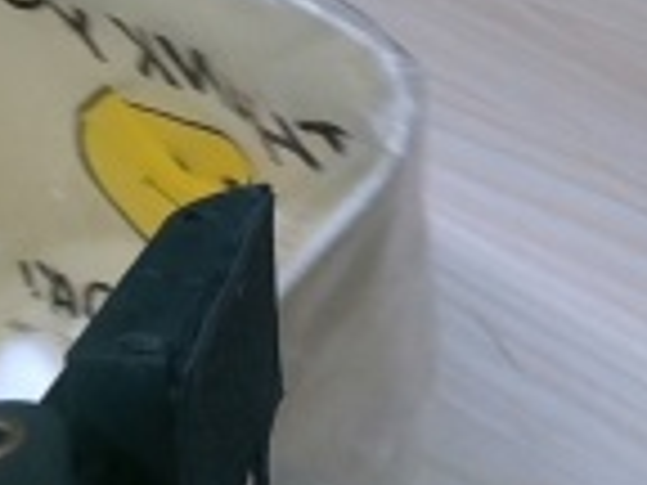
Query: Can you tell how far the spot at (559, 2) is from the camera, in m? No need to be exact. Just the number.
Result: 0.38
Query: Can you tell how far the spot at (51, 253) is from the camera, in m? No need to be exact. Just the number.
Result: 0.31
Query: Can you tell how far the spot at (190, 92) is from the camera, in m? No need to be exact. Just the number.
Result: 0.22
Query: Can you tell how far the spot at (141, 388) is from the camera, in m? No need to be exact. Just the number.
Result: 0.07
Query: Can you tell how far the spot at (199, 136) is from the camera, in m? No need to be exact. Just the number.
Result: 0.24
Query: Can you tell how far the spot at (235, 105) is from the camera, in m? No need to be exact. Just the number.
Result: 0.21
